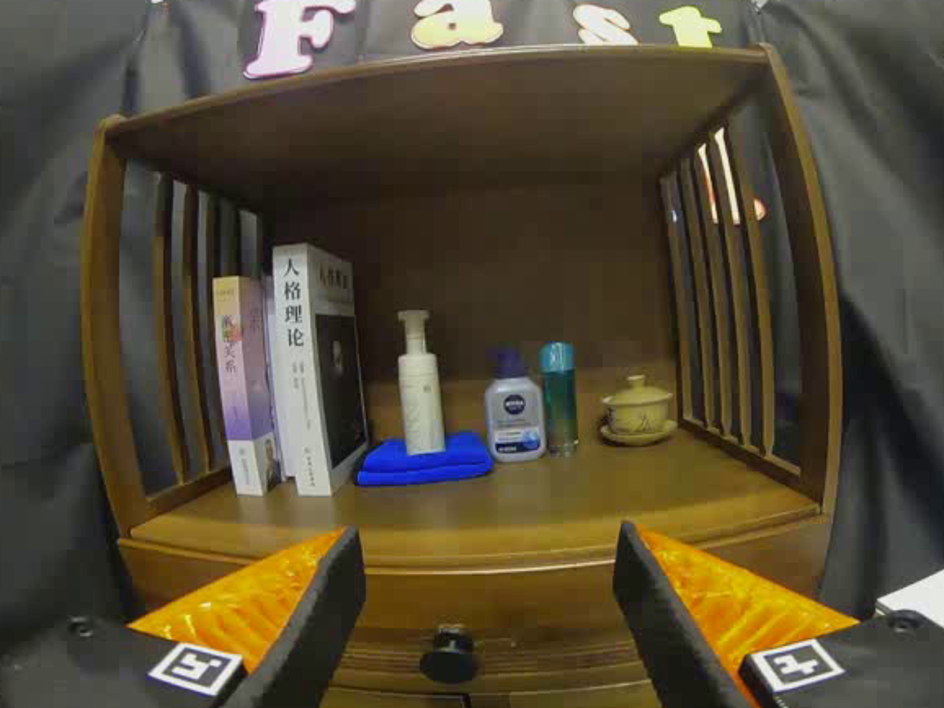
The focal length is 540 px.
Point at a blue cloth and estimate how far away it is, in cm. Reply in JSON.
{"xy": [459, 462], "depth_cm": 49.8}
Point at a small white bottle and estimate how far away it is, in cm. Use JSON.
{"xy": [415, 364], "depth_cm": 55.6}
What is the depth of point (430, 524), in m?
0.379
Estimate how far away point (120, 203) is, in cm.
36.0
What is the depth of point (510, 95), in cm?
39.4
